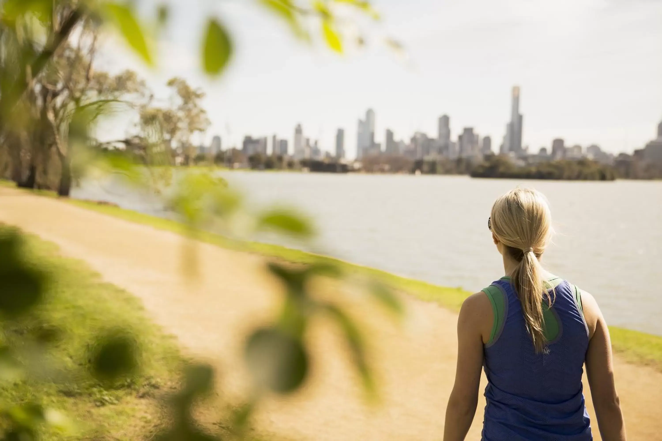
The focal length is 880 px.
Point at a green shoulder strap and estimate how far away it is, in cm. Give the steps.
Position in the image: (496, 310)
Edges: (494, 342), (496, 286)
Size in the image = √((496 − 494)² + (342 − 286)²) = 56 px
Physical size ≈ 16.0 cm
Distance = focal length × physical size / size in the image = 880 × 16.0 / 56 = 251.4 cm
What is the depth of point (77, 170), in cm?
127.1
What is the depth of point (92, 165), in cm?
127.3
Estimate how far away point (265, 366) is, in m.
1.16
